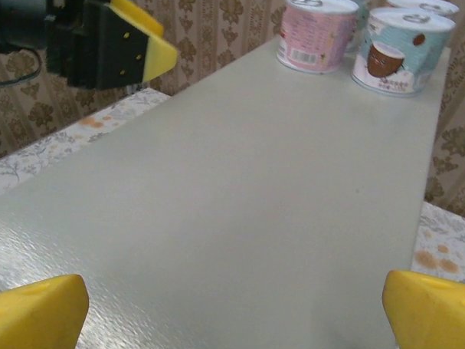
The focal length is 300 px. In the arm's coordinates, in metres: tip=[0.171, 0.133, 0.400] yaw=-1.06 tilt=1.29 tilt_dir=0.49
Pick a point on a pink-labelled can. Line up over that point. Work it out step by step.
Pink-labelled can: pixel (319, 20)
Spot straight below the gripper: (229, 337)
Offset right in the image ≈ 0.086 m
Offset up in the image ≈ 0.267 m
Image right, in the arm's axes = (cos(yaw), sin(yaw)) = (cos(-1.06), sin(-1.06)) = (0.489, -0.872)
Image up, in the arm's axes = (-sin(yaw), cos(yaw)) = (0.872, 0.489)
Move = offset right × image right + offset up × image up = 0.086 × (0.489, -0.872) + 0.267 × (0.872, 0.489) = (0.275, 0.056) m
New position = tip + move = (0.171, 0.133) + (0.275, 0.056) = (0.446, 0.189) m
Distance to move = √(0.275² + 0.056²) = 0.281 m
Lined up to begin with (within 0.02 m)? 0.281 ≥ 0.02, so no
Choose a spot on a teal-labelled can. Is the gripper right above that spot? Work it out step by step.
Teal-labelled can: pixel (404, 42)
Spot straight below the gripper: (229, 337)
Offset right in the image ≈ 0.155 m
Offset up in the image ≈ 0.227 m
Image right, in the arm's axes = (cos(yaw), sin(yaw)) = (cos(-1.06), sin(-1.06)) = (0.489, -0.872)
Image up, in the arm's axes = (-sin(yaw), cos(yaw)) = (0.872, 0.489)
Move = offset right × image right + offset up × image up = 0.155 × (0.489, -0.872) + 0.227 × (0.872, 0.489) = (0.274, -0.024) m
New position = tip + move = (0.171, 0.133) + (0.274, -0.024) = (0.445, 0.109) m
Distance to move = √(0.274² + (-0.024)²) = 0.275 m
Lined up (within 0.02 m)? 0.275 ≥ 0.02, so no
